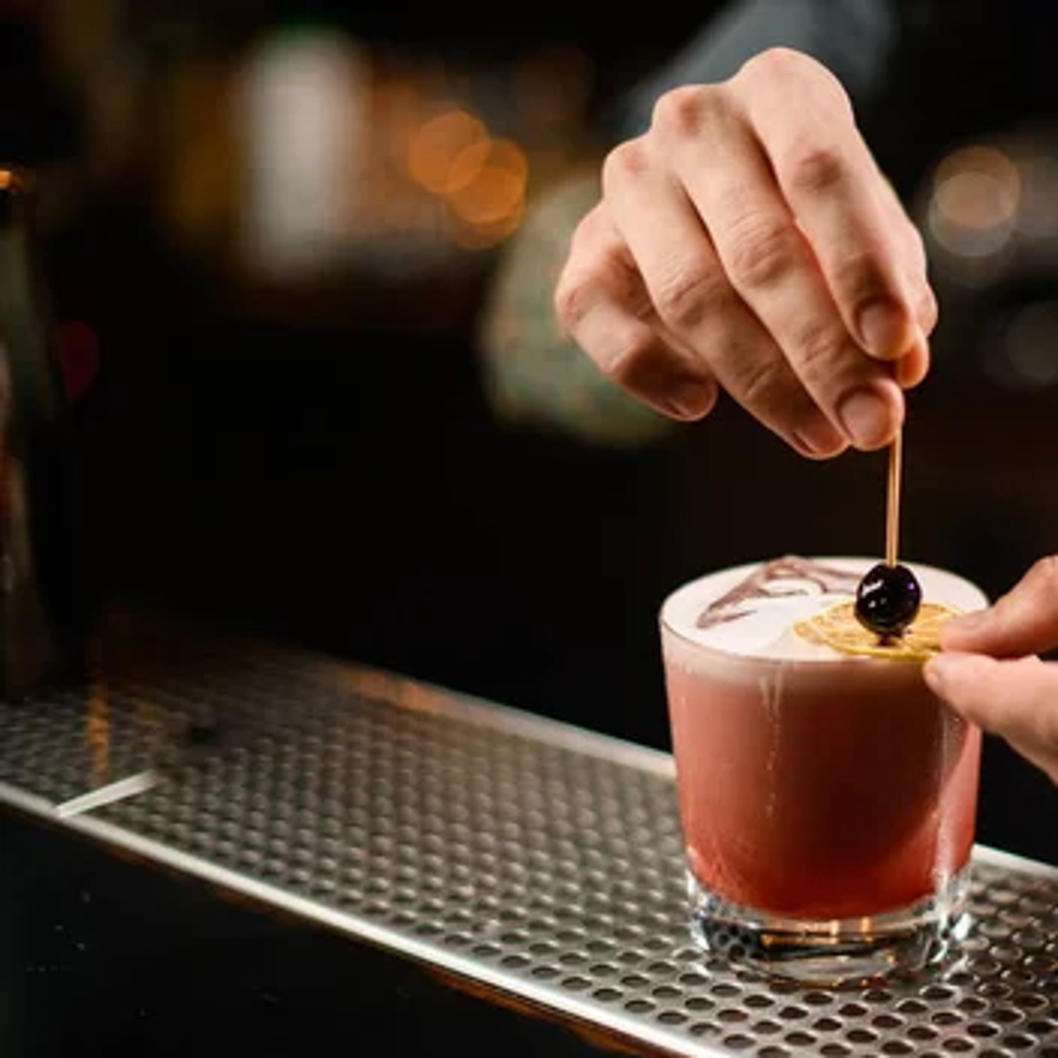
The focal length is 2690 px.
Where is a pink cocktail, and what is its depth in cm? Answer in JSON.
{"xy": [816, 776], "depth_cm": 70.8}
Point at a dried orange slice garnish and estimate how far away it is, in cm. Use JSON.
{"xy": [873, 644], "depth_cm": 70.7}
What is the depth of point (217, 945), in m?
0.740
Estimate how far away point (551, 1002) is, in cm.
70.8
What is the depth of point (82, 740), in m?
0.877
